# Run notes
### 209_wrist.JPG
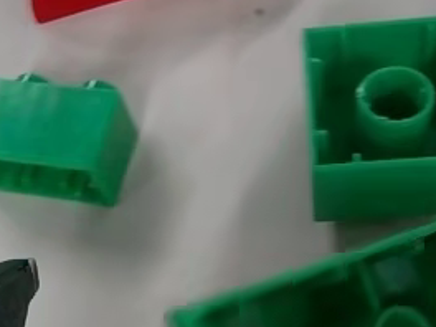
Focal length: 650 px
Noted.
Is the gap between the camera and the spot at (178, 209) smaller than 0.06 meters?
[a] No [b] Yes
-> a
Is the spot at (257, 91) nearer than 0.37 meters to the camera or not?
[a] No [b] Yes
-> b
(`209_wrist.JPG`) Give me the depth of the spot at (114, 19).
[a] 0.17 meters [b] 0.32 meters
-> a
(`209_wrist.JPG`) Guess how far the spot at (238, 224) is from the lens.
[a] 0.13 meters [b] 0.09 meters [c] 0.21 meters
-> a
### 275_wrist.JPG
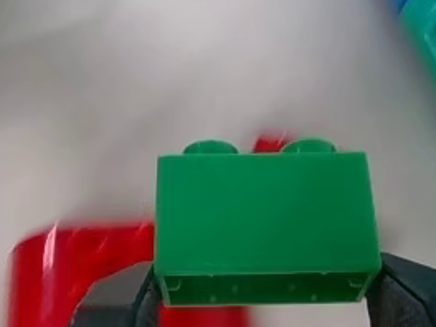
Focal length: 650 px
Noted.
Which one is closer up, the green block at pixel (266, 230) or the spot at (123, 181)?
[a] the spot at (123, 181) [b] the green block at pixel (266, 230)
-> b
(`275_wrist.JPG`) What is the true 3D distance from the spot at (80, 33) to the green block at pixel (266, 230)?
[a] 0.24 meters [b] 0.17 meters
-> b
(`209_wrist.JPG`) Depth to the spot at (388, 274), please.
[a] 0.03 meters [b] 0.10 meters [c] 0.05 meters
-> b
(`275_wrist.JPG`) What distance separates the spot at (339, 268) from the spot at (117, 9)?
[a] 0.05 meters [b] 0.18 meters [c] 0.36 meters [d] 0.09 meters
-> b
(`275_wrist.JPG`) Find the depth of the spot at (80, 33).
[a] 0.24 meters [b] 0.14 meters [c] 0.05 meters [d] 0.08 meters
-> a
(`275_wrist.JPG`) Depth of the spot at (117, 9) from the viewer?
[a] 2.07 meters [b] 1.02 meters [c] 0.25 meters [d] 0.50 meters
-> c
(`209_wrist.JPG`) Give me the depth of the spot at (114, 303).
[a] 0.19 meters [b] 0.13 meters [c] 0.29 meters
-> b
